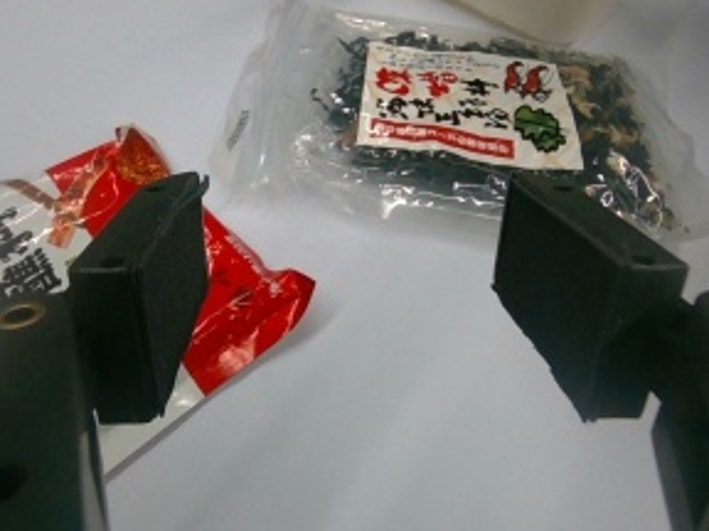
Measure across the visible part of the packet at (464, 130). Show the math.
Actual span: about 27.7 cm
Edges: (237, 88), (702, 175)
Span in the image = sqrt((702 - 237)^2 + (175 - 88)^2) = 473 px
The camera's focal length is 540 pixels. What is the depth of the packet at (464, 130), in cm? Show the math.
Distance = focal length * actual span / span in the image = 540 * 27.7 / 473 = 31.6 cm
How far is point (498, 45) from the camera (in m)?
0.355
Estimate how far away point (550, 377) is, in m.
0.236
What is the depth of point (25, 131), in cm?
29.4
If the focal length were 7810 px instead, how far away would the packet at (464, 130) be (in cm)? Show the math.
Distance = focal length * actual span / span in the image = 7810 * 27.7 / 473 = 457.4 cm
